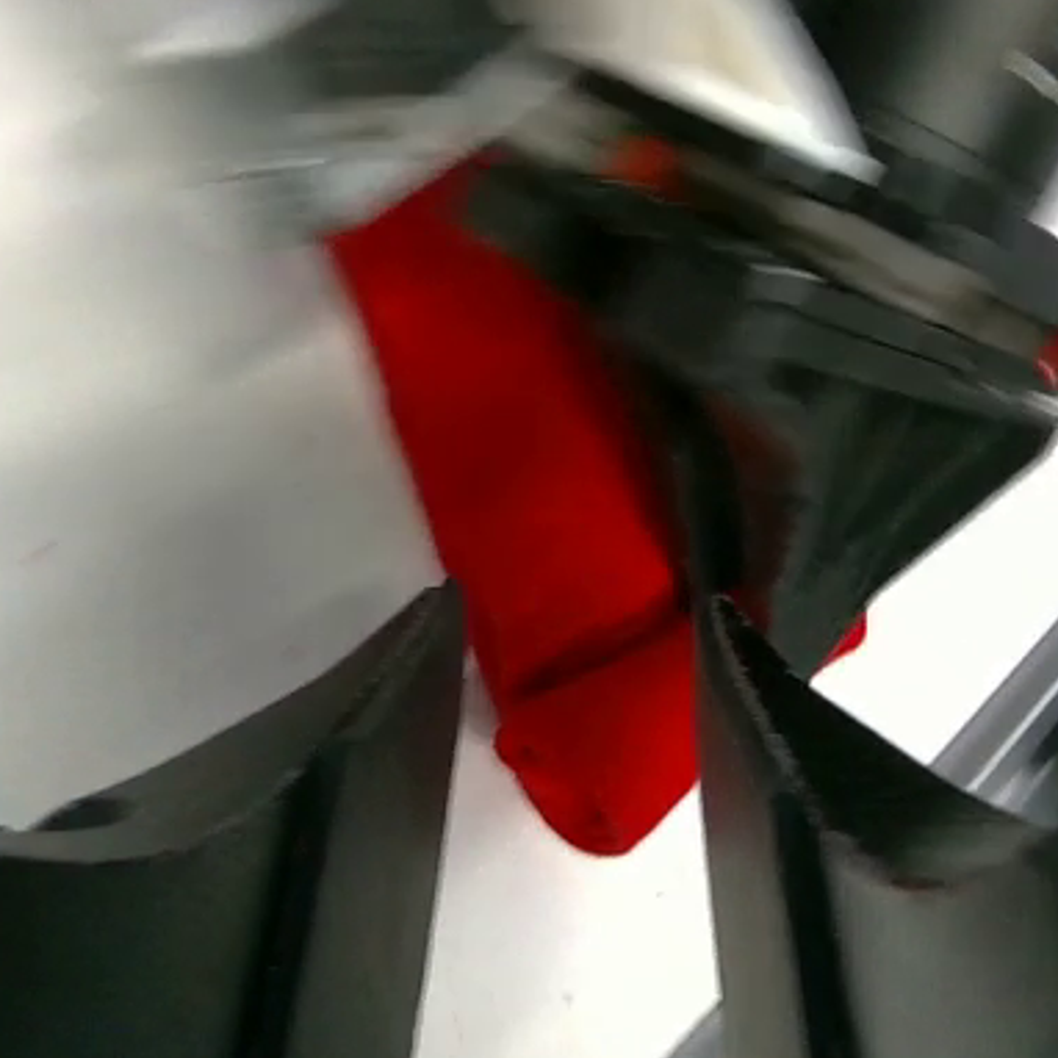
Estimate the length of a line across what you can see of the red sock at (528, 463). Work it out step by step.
True size ≈ 12.3 cm
Opposite edges: (435, 181), (650, 828)
Size in the image = √((650 − 435)² + (828 − 181)²) = 682 px
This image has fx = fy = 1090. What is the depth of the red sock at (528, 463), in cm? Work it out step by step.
Depth = focal length × true size / size in the image = 1090 × 12.3 / 682 = 19.7 cm
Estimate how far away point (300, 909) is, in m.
0.07
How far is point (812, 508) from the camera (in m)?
0.17
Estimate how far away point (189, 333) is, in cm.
17.5
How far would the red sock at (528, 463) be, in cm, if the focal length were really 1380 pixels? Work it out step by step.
Depth = focal length × true size / size in the image = 1380 × 12.3 / 682 = 24.9 cm
